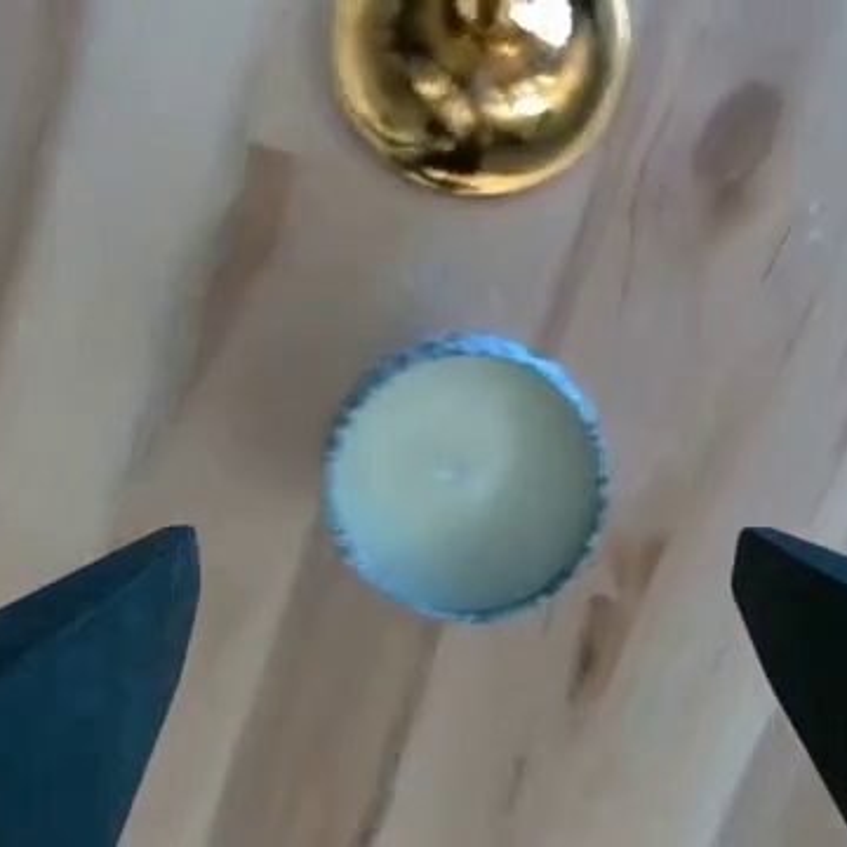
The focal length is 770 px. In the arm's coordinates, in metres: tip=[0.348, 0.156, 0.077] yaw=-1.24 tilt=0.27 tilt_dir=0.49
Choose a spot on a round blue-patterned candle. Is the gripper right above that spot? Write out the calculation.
Round blue-patterned candle: pixel (467, 448)
Spot straight below the gripper: (470, 485)
Gap right in the picture ≈ -0.002 m
Gap up in the picture ≈ 0.008 m
Picture right, in the arm's axes = (cos(yaw), sin(yaw)) = (cos(-1.24), sin(-1.24)) = (0.325, -0.946)
Picture up, in the arm's axes = (-sin(yaw), cos(yaw)) = (0.946, 0.325)
Move = gap right × picture right + gap up × picture up = -0.002 × (0.325, -0.946) + 0.008 × (0.946, 0.325) = (0.007, 0.004) m
New position = tip + move = (0.348, 0.156) + (0.007, 0.004) = (0.355, 0.160) m
Length of the move = √(0.007² + 0.004²) = 0.008 m
Lined up (within 0.02 m)? 0.008 < 0.02, so yes
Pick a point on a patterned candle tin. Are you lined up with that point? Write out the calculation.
Patterned candle tin: pixel (455, 344)
Spot straight below the gripper: (470, 485)
Gap right in the picture ≈ -0.004 m
Gap up in the picture ≈ 0.030 m
Picture right, in the arm's axes = (cos(yaw), sin(yaw)) = (cos(-1.24), sin(-1.24)) = (0.325, -0.946)
Picture up, in the arm's axes = (-sin(yaw), cos(yaw)) = (0.946, 0.325)
Move = gap right × picture right + gap up × picture up = -0.004 × (0.325, -0.946) + 0.030 × (0.946, 0.325) = (0.027, 0.014) m
New position = tip + move = (0.348, 0.156) + (0.027, 0.014) = (0.375, 0.170) m
Length of the move = √(0.027² + 0.014²) = 0.030 m
Lined up (within 0.02 m)? 0.030 ≥ 0.02, so no
